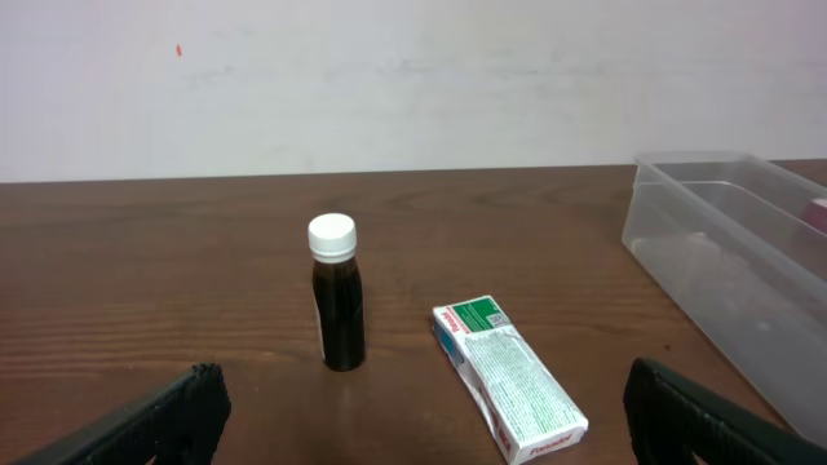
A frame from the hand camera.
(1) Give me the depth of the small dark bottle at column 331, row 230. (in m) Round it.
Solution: 0.26 m
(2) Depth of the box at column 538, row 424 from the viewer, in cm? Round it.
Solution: 24 cm
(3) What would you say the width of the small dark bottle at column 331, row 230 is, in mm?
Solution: 30 mm
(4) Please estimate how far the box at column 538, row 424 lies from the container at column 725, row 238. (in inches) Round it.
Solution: 8 in
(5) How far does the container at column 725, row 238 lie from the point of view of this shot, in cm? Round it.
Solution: 31 cm
